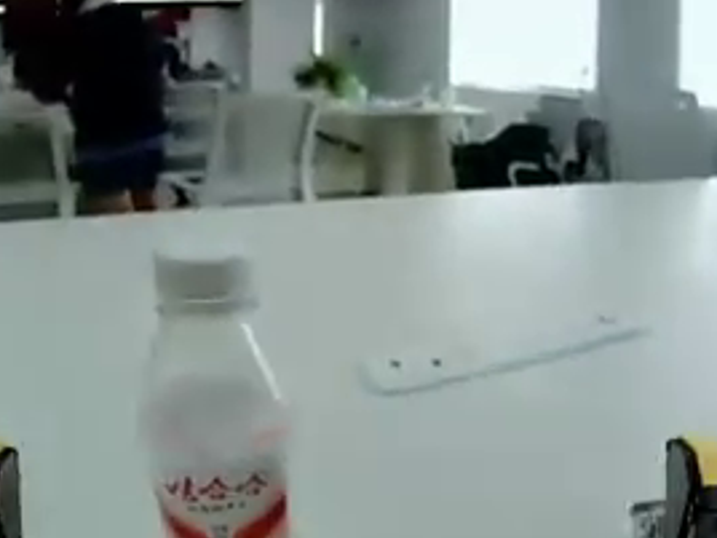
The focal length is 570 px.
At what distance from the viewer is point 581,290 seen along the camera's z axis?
61.1cm

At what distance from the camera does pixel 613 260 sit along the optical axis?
2.320 ft

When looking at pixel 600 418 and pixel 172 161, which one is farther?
pixel 172 161

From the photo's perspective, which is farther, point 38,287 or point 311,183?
point 311,183

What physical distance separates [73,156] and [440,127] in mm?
2062

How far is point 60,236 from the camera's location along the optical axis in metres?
0.750

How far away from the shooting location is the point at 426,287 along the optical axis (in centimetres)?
62.3

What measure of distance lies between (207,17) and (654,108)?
16.056ft

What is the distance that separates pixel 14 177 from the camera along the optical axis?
6.464 ft

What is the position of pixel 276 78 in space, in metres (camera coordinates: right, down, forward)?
(-0.816, -1.910, 5.461)

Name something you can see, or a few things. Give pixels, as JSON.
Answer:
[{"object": "water bottle", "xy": [218, 451]}]

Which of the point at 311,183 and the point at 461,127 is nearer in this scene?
the point at 311,183

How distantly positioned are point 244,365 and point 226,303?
2.2cm

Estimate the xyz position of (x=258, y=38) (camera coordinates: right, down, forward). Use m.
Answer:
(-0.995, -2.293, 5.288)

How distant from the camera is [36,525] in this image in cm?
25.6

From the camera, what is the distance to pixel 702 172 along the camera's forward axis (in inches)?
59.51

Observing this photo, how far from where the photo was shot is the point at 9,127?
73.60 inches

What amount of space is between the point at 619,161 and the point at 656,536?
1.337 meters
